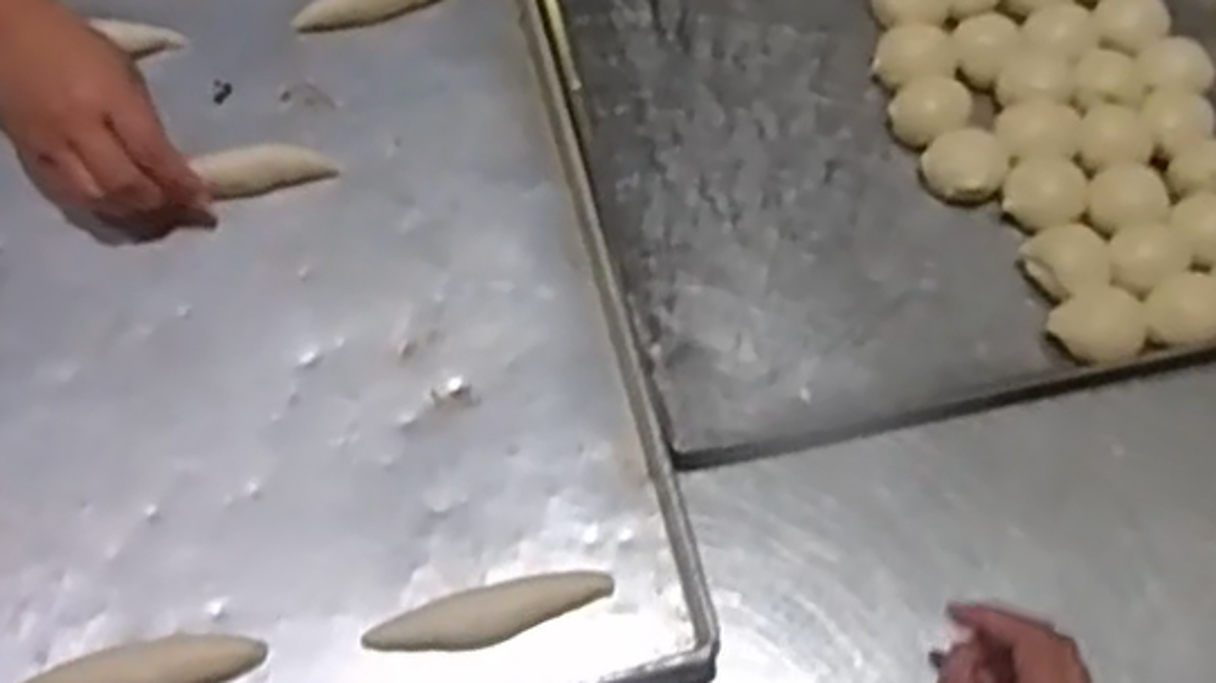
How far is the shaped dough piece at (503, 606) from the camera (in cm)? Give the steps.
Edge pixels: (363, 646), (614, 583)
True span: about 12.9 cm
Span in pixels = sqrt((614 - 363)^2 + (646 - 583)^2) = 259 px
Focal length: about 1370 px
Distance = focal length * true span / span in pixels = 1370 * 12.9 / 259 = 68.2 cm
